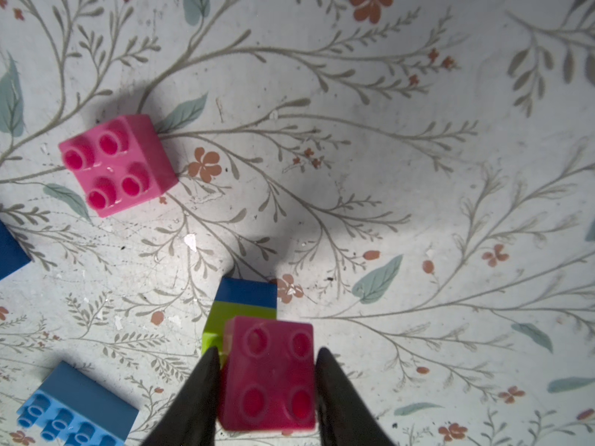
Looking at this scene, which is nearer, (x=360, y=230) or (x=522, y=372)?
(x=360, y=230)

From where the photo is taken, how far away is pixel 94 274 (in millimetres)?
131

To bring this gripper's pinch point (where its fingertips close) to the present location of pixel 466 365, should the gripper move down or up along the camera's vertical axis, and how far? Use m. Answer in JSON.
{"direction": "down", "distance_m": 0.034}

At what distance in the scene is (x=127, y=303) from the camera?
14.0cm

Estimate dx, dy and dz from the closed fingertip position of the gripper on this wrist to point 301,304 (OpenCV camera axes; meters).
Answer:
(0.011, -0.005, 0.051)

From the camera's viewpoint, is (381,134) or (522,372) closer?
(381,134)

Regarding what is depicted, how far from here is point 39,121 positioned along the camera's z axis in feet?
0.333

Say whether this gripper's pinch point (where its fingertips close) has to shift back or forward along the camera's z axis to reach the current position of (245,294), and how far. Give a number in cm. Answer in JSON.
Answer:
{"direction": "forward", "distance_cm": 3.3}

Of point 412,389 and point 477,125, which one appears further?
point 412,389

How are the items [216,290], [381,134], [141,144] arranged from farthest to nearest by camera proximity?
[216,290], [381,134], [141,144]

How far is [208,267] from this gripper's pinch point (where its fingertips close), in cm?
6.1

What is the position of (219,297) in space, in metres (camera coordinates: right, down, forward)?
(-0.040, 0.035, 0.124)

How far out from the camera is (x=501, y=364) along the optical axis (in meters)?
0.171

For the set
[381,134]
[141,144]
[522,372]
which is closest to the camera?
[141,144]

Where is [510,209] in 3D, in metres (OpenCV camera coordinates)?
(0.102, -0.006, 0.133)

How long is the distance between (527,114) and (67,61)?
19.7 cm

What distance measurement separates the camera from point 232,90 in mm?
104

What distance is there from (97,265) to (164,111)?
0.296 feet

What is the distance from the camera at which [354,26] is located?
10.0 centimetres

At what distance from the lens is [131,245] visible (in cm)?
12.6

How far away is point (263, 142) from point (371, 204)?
0.059 meters

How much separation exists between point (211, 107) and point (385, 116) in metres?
0.076

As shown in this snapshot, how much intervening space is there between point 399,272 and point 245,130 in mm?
106

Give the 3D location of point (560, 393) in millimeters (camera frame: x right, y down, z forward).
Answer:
(167, 102, 182)

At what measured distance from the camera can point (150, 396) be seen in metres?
0.169

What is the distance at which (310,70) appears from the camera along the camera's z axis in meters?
0.104

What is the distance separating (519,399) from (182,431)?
222 mm
